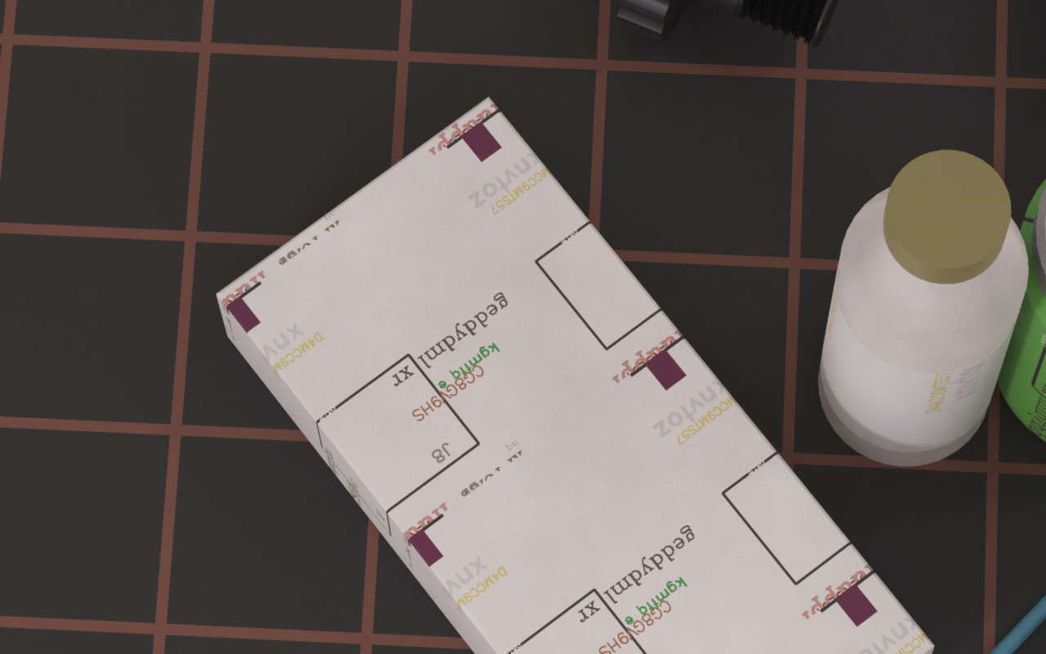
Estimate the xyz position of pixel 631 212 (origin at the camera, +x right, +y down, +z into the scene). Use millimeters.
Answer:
(30, -32, 1204)

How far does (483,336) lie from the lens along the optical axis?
1.152 meters

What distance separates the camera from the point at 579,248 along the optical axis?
1.159 meters

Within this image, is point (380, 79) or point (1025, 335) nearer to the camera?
point (1025, 335)

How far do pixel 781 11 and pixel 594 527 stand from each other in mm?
158

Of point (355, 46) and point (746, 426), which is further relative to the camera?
point (355, 46)

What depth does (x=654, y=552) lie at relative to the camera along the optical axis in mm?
1134

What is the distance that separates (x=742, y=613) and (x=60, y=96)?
0.249 metres

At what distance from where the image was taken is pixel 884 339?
1.082m

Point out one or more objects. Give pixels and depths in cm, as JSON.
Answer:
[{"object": "bottle", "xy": [923, 311], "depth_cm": 106.8}]

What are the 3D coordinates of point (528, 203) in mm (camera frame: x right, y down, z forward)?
(1, -33, 1163)

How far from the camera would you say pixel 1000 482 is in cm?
118.0

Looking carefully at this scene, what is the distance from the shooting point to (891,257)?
1.062m

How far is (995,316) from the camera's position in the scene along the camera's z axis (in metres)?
1.077

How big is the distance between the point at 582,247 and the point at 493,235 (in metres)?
0.024

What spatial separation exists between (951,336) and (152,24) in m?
0.271

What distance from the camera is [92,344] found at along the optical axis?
119.5cm
